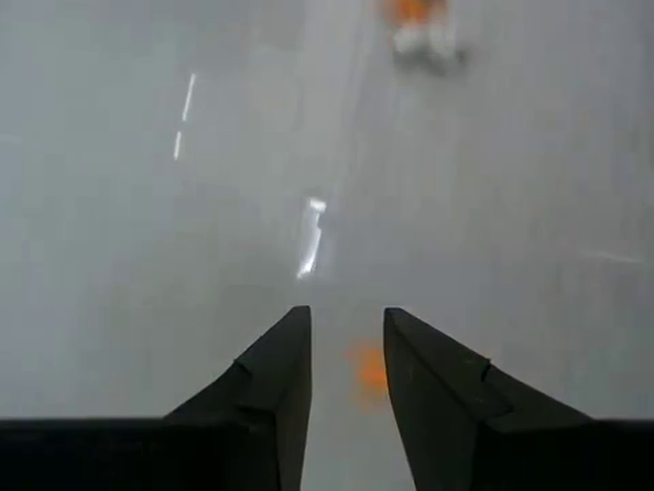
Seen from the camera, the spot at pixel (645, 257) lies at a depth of twenty centimetres.
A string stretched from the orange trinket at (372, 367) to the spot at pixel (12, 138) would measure seventeen centimetres.
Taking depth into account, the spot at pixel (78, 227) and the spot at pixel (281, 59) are ten centimetres apart.
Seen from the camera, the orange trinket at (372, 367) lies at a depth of eighteen centimetres.
